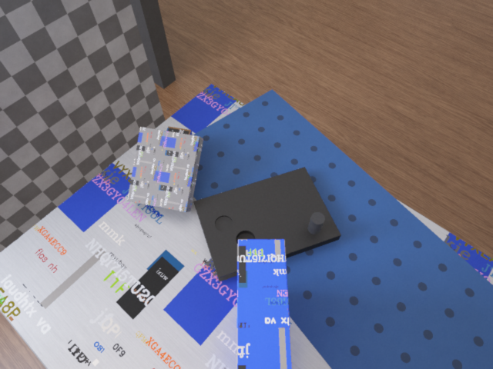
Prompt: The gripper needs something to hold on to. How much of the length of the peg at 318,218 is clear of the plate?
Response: around 36 millimeters

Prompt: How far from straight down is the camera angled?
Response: around 31°

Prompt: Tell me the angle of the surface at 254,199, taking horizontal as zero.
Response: around 0°

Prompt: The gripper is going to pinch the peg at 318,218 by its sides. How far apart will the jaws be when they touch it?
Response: around 20 millimeters

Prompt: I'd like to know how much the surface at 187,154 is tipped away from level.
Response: around 30°

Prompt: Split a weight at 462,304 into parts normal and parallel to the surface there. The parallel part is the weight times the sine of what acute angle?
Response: around 0°

